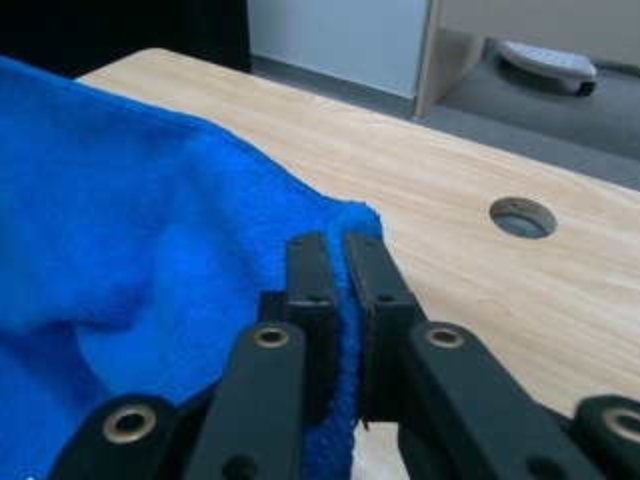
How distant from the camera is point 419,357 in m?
0.07

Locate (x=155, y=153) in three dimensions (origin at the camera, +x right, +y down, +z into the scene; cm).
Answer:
(-7.1, -3.7, 18.2)

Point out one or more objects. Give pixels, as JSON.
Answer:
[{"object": "cloth", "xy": [89, 261]}]

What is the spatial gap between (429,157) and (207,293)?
327 mm

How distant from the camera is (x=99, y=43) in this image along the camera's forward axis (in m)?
1.23

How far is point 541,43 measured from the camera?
4.163 ft

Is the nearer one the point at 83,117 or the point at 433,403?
the point at 433,403

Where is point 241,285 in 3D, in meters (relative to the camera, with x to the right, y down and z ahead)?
(-0.023, 0.013, 0.127)

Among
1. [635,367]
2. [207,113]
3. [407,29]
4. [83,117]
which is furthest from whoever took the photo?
[407,29]

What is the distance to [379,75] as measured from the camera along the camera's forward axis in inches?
62.23

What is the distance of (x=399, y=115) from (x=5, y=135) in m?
1.53

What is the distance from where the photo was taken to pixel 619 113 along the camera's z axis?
157.8cm

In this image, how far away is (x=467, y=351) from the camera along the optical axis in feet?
0.22

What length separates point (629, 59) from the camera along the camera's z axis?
3.872 feet

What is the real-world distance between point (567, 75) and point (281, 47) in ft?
3.54

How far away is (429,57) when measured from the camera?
1.45m

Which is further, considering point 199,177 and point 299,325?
point 199,177
